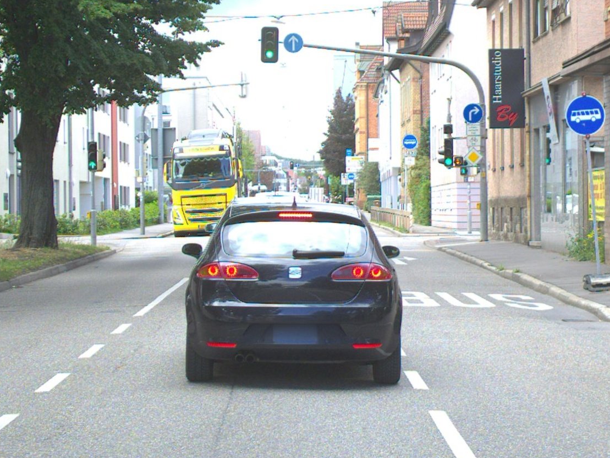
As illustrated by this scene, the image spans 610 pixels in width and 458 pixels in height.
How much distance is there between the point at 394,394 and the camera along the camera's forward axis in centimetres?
1442

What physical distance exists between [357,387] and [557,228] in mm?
32410

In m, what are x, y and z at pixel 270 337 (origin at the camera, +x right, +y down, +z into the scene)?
(-0.25, 0.80, 13.91)

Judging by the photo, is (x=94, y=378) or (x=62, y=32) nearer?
(x=94, y=378)

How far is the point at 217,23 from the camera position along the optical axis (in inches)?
1909

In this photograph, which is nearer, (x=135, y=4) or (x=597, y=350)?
(x=597, y=350)

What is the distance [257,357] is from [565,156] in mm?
31489

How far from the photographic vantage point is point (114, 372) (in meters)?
16.3

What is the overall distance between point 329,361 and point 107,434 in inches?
110

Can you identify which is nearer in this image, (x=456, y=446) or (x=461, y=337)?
(x=456, y=446)

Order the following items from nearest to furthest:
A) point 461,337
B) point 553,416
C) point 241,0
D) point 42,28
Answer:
point 553,416 < point 461,337 < point 42,28 < point 241,0

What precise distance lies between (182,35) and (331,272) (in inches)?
1233

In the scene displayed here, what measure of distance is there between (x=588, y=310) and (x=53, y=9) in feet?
62.6

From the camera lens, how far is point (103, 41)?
42454mm

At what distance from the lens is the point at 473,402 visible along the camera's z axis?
46.1 feet

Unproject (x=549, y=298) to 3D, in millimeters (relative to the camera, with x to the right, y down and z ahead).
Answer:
(3826, 1068, 29434)

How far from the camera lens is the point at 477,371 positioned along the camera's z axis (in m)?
16.5

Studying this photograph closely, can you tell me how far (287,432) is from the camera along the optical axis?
1186 cm

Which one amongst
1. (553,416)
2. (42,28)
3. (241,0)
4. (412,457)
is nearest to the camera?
(412,457)

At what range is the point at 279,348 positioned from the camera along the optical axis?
1418cm

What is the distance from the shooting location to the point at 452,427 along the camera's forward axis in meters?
12.5

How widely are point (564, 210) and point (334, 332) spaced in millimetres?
31554

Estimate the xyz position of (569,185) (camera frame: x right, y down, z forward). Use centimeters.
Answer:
(605, -98, 4313)
